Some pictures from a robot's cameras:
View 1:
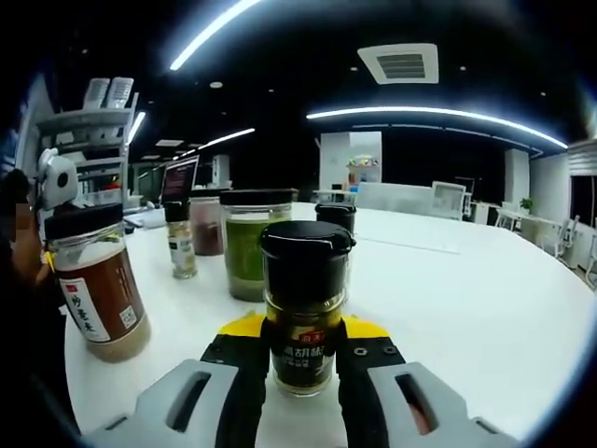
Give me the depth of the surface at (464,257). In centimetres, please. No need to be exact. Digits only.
31

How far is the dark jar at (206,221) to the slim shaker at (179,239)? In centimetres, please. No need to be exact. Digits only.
11

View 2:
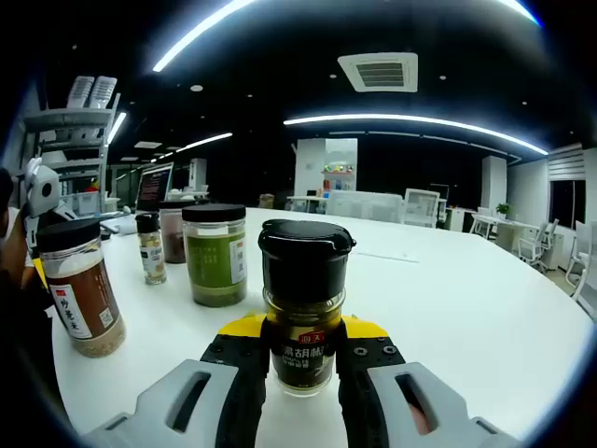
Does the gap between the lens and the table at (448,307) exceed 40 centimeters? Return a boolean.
False

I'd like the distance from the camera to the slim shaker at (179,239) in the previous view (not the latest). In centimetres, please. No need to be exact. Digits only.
23

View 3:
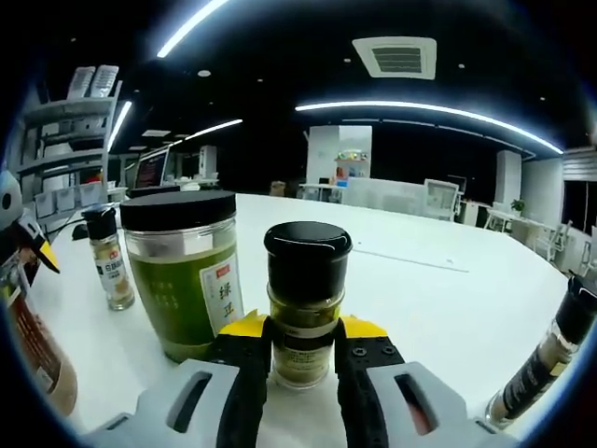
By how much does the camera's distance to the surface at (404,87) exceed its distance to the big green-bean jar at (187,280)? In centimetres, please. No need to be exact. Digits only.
214

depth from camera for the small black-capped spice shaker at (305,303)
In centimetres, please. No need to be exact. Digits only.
8

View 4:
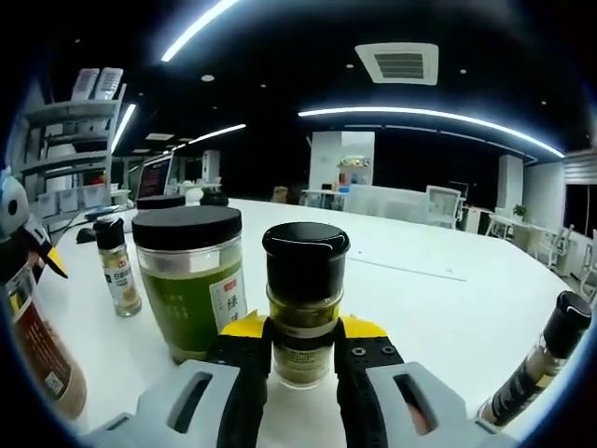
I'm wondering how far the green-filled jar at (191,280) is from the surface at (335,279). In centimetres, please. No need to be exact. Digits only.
8

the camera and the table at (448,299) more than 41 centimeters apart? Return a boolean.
False

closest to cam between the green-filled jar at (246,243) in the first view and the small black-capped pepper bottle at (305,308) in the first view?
small black-capped pepper bottle

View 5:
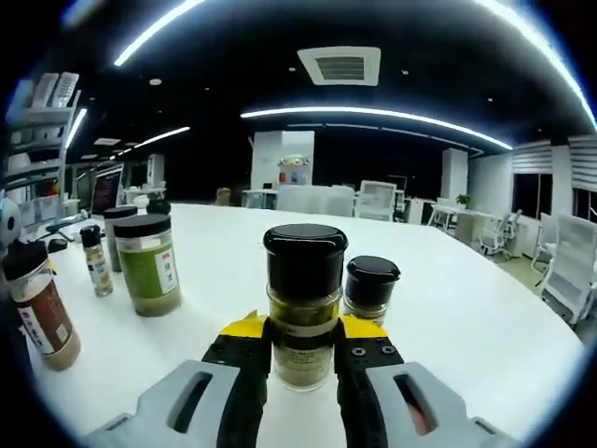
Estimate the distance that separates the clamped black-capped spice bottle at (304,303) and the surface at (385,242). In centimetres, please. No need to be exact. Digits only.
56

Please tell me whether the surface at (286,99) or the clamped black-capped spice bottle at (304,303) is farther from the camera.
surface at (286,99)

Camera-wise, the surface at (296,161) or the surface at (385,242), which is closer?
surface at (385,242)

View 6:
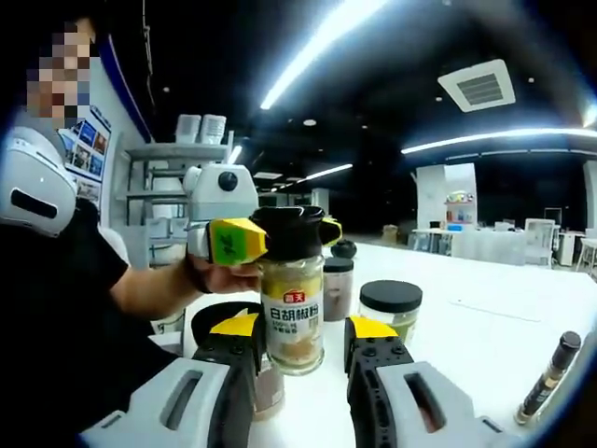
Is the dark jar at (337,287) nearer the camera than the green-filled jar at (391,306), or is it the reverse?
green-filled jar

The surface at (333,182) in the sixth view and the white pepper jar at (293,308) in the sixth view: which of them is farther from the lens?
surface at (333,182) in the sixth view

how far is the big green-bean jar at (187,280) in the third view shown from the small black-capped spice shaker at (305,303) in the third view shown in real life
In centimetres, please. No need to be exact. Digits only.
6

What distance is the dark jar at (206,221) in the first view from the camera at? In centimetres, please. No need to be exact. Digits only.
33

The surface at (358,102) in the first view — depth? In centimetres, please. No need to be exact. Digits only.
306

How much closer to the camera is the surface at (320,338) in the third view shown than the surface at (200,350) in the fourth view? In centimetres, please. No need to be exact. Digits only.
2

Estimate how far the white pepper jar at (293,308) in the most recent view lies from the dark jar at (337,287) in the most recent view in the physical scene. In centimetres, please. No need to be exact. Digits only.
29

